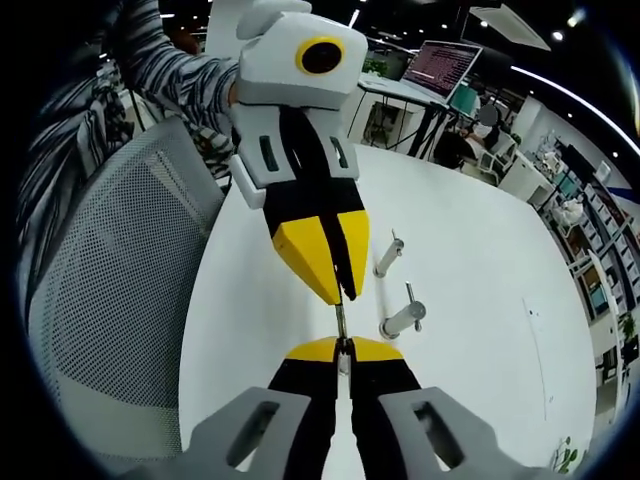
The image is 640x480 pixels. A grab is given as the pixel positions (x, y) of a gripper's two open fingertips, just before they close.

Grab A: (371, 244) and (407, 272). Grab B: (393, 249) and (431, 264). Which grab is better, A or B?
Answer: A

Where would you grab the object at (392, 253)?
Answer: [[379, 252], [399, 265]]

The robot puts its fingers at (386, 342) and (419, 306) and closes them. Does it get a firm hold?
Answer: Yes

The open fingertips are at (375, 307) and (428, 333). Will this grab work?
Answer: Yes

